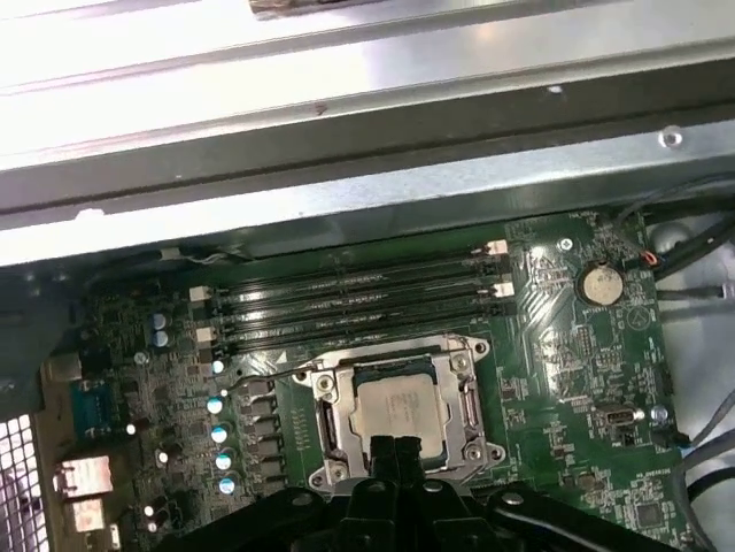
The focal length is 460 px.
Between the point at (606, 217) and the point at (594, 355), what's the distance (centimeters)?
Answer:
roughly 7.2 cm
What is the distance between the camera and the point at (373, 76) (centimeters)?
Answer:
roughly 26.5 cm
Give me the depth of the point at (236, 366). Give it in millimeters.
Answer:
roughly 237 mm
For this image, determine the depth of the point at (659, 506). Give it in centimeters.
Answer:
roughly 23.5 cm
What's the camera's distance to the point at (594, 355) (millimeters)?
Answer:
roughly 236 mm
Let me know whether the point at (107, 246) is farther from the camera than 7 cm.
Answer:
yep
